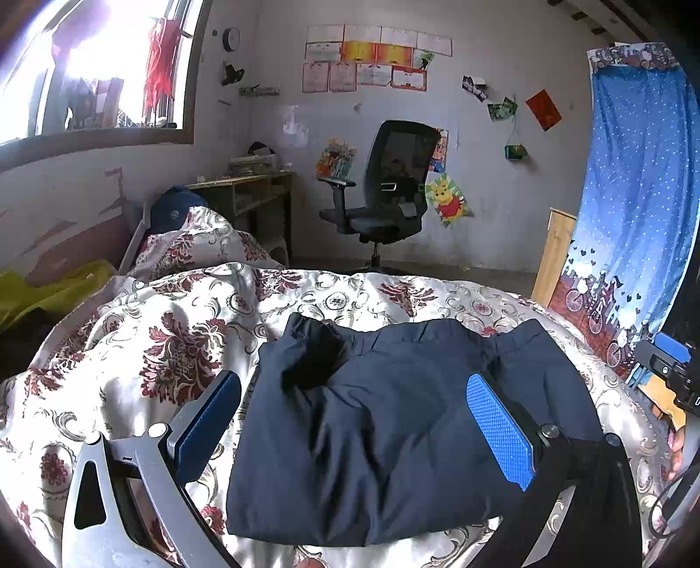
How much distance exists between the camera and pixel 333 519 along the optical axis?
6.76 inches

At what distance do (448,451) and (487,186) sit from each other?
2153mm

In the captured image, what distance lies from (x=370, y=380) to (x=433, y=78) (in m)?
2.148

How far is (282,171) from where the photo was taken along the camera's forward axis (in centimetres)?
152.8

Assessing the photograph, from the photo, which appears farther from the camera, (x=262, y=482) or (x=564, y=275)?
(x=564, y=275)

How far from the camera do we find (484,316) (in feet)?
1.805

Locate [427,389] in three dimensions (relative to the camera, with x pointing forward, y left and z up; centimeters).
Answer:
(26.2, -7.9, -10.1)

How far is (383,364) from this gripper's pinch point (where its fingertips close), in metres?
0.172

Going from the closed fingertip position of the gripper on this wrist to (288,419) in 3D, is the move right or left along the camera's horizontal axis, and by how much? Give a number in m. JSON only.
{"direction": "left", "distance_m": 0.057}

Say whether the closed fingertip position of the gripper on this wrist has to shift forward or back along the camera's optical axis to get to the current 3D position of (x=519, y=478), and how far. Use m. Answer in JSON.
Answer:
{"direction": "back", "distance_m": 0.077}

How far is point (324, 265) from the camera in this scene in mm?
2006

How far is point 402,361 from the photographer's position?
0.292 metres

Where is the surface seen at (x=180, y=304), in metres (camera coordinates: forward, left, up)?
(0.401, 0.299, -0.019)

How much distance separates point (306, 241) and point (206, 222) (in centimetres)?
137.3

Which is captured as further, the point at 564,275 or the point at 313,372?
the point at 564,275

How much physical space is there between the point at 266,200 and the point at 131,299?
1021 mm

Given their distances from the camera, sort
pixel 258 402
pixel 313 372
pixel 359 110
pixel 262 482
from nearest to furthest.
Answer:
pixel 262 482 → pixel 258 402 → pixel 313 372 → pixel 359 110

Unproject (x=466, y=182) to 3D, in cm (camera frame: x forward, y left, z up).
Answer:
(183.7, -89.5, 86.3)

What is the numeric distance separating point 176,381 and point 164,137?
113.6cm

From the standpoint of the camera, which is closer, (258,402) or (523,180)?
(258,402)

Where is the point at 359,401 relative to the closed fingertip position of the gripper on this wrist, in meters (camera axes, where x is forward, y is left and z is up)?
(0.127, -0.009, -0.075)

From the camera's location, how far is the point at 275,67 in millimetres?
1416

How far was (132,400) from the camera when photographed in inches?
8.68

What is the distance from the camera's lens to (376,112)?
1.620m

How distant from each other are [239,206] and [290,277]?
0.544 m

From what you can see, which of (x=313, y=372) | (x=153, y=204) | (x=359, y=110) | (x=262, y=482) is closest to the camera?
(x=262, y=482)

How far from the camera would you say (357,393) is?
0.875 ft
